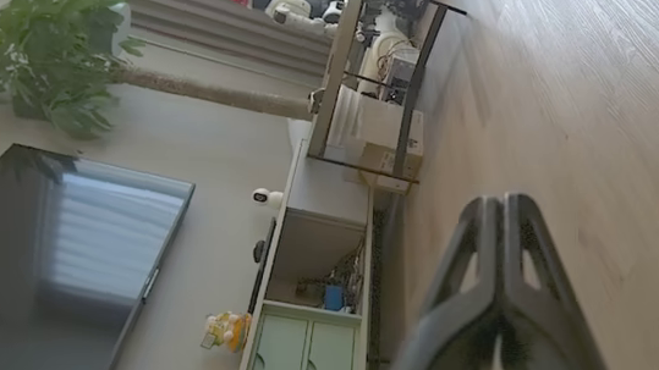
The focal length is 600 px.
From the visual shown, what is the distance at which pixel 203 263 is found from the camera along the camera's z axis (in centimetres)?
278.3

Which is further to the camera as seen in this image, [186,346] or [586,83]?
[186,346]

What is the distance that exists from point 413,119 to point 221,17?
1.92 meters

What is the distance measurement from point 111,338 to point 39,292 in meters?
0.38

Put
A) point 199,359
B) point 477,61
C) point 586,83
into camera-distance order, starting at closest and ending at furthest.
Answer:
point 586,83 → point 477,61 → point 199,359

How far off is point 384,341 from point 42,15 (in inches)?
102.19

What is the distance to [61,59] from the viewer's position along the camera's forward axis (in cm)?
370.5

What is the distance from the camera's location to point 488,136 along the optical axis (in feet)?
5.66

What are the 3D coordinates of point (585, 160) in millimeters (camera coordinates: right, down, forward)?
(474, -39, 1078)

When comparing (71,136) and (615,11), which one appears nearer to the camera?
(615,11)

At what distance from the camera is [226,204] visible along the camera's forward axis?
3.07 meters

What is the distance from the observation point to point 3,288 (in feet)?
8.54

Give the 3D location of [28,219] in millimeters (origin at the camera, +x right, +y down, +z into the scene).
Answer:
(-1180, 122, 2891)

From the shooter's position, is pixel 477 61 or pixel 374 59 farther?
pixel 374 59

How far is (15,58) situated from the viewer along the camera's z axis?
3.72 meters

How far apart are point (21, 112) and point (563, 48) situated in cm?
319.1

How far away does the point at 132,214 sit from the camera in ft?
9.55

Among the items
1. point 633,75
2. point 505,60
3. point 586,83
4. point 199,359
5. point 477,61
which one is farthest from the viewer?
point 199,359

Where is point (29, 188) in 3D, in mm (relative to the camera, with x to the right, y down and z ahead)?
(-1242, -2, 3038)

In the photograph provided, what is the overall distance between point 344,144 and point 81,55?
1795 mm

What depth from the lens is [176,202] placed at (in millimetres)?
2974

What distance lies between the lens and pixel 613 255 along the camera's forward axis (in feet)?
3.00

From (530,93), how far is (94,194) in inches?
85.59
